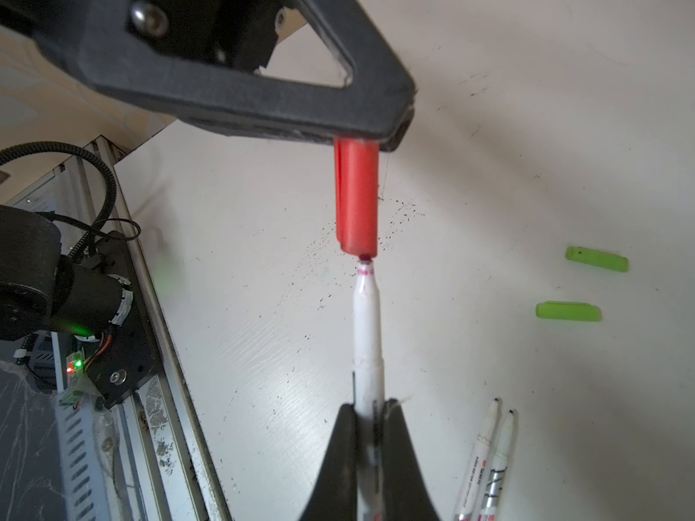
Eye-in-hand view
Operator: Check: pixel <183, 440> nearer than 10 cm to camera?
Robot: no
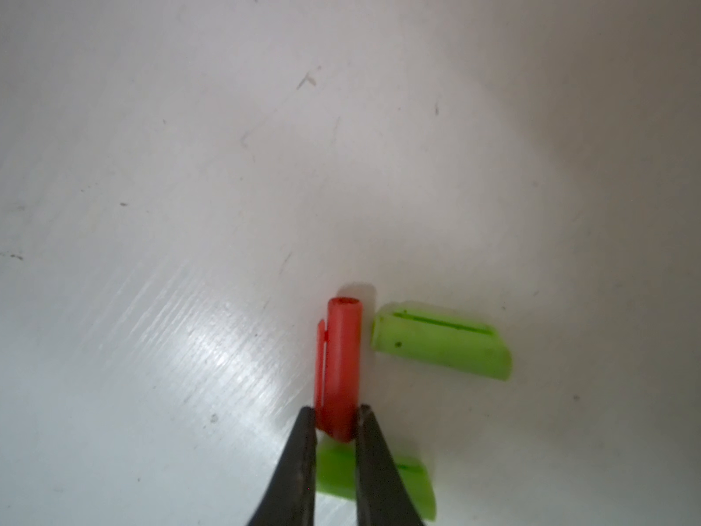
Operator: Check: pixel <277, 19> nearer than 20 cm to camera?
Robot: yes
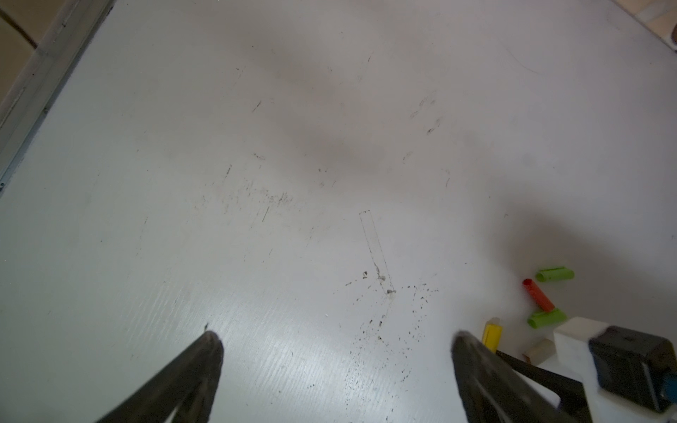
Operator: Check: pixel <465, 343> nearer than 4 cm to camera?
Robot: no
